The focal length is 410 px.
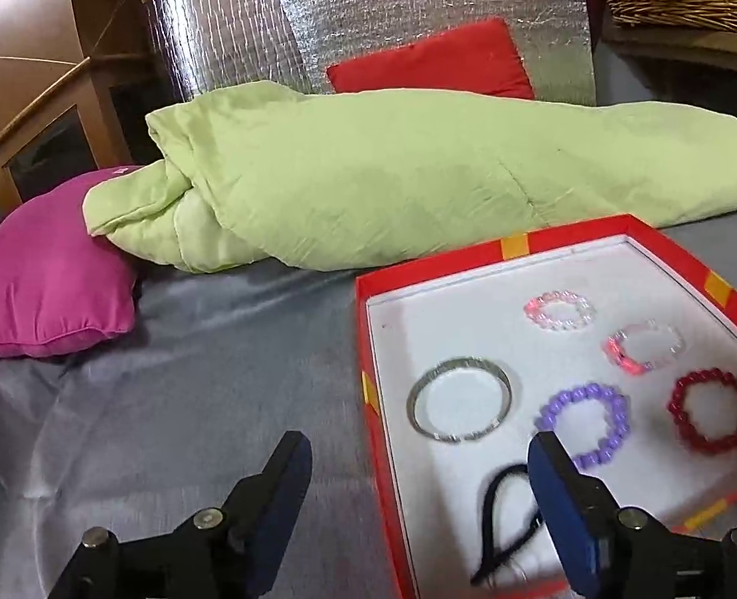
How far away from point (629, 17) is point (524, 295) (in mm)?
704

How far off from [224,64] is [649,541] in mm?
1033

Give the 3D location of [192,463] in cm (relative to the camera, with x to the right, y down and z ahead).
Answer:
(-13.4, 11.7, 26.4)

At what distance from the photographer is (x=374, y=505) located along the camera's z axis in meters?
0.205

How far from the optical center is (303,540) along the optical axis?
0.195 meters

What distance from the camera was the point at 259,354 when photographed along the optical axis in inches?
13.94

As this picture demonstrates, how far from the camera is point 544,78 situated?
79.9 cm

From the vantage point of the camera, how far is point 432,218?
36.2cm

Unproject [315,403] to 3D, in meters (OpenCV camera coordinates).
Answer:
(-0.039, 0.073, 0.283)

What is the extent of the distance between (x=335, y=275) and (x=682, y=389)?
34.2 centimetres

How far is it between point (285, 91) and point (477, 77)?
0.453 metres

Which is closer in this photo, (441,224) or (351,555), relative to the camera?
(351,555)

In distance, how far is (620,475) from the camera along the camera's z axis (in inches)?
6.48

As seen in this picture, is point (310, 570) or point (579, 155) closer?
point (310, 570)

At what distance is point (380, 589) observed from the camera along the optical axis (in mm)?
162

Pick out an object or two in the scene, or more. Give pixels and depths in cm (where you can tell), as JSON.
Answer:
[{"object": "purple bead bracelet", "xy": [584, 424]}, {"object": "black hair tie", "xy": [500, 525]}, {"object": "dark red bead bracelet", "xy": [712, 412]}, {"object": "magenta pillow", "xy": [32, 283]}, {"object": "rolled green quilt", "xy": [417, 170], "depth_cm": 34.5}, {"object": "silver bangle", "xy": [459, 399]}]

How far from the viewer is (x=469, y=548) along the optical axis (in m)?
0.165

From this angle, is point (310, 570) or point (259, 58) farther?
point (259, 58)
